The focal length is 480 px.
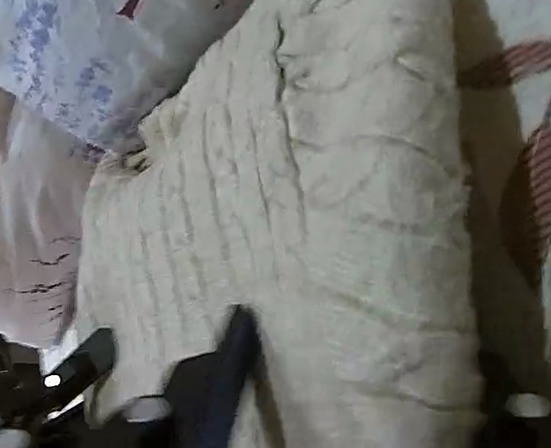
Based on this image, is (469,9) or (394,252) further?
(469,9)

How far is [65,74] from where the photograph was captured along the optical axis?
211mm

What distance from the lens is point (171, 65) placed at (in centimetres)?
20.0

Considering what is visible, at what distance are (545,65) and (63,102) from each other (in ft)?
0.740

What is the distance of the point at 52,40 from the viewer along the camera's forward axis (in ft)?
0.626

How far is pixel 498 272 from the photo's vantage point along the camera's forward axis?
0.365 ft

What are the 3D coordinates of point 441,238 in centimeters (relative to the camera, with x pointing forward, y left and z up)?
(8.5, -3.0, -0.3)

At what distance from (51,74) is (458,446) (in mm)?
230

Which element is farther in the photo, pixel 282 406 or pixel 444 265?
pixel 282 406

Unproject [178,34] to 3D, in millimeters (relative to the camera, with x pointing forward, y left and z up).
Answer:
(182, 41, 76)

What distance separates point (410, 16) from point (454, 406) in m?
0.078

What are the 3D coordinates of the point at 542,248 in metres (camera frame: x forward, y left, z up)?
(0.101, -0.063, -0.006)

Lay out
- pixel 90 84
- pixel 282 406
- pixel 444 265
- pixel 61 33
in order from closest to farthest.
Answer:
pixel 444 265
pixel 282 406
pixel 61 33
pixel 90 84

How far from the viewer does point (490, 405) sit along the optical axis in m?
0.078

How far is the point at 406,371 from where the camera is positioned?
0.082 metres

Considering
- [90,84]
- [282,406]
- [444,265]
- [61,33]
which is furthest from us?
[90,84]

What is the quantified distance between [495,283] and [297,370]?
0.054 m

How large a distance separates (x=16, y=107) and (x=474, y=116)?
0.985 feet

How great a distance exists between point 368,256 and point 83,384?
180 millimetres

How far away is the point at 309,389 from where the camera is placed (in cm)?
9.8

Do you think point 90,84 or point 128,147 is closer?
point 90,84

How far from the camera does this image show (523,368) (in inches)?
4.04

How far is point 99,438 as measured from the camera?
7.5 cm
